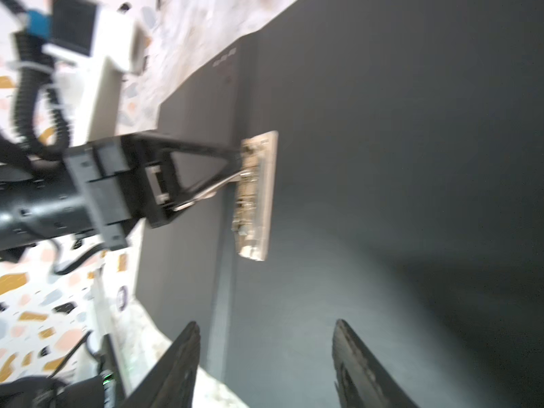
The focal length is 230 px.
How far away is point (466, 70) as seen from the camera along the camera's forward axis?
0.107m

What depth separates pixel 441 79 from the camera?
11.4 centimetres

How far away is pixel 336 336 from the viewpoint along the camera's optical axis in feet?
0.300

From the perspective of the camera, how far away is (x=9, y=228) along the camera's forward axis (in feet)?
0.481

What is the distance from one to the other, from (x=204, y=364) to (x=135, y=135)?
7.86 inches

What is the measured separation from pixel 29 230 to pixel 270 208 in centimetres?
16.7

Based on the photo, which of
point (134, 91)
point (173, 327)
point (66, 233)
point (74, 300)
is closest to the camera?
point (66, 233)

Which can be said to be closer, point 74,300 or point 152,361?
point 152,361

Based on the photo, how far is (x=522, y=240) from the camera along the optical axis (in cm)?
9.0

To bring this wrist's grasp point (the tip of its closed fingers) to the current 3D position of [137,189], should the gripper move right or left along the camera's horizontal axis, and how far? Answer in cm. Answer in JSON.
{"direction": "left", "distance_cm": 9.2}

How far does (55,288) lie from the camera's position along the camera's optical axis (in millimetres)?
539

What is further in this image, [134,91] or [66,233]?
[134,91]

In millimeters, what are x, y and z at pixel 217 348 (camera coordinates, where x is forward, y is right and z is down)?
(207, -50, 123)

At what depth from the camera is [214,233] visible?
0.229 m

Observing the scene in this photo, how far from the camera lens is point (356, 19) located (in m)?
0.149

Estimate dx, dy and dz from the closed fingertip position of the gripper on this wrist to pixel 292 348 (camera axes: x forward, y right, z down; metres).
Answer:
(0.060, 0.017, 0.041)

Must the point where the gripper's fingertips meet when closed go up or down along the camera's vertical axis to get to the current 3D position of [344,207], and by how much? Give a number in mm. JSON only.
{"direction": "up", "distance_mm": 48}

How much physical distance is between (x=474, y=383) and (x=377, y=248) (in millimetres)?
60

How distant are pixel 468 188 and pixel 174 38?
46.3cm

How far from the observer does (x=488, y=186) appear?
0.322ft

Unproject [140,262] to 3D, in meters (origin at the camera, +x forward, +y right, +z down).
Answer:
(0.367, -0.214, 0.089)

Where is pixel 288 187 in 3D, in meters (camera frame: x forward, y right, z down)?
(0.172, 0.012, -0.012)

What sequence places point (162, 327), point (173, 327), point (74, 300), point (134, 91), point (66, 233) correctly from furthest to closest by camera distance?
point (74, 300) → point (134, 91) → point (162, 327) → point (173, 327) → point (66, 233)

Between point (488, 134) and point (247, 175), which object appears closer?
point (488, 134)

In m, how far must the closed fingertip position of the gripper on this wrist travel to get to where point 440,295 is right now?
0.081

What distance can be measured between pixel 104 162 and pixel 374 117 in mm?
161

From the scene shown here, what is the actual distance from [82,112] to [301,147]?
14.5 centimetres
